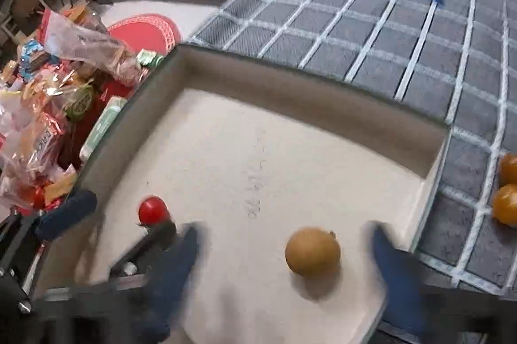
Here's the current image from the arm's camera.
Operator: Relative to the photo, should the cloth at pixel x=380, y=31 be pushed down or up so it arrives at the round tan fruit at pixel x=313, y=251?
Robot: down
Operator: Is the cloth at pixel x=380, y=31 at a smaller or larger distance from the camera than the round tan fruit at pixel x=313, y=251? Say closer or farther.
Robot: farther
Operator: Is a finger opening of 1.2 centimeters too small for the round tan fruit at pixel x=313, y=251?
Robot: yes
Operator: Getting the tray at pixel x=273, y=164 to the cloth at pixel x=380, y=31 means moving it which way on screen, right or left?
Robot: right
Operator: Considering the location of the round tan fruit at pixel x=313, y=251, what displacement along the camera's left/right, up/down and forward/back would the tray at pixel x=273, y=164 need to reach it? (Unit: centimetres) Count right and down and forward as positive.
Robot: 2.0, 3.8, -4.7
